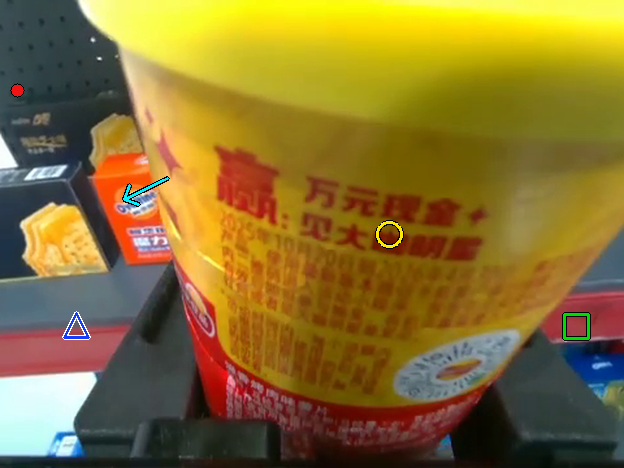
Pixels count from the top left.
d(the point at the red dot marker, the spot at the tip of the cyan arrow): 28.5 centimetres
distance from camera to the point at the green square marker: 36.2 centimetres
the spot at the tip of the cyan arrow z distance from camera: 35.2 centimetres
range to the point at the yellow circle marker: 4.5 centimetres
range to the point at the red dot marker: 49.5 centimetres
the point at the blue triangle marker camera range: 34.4 centimetres
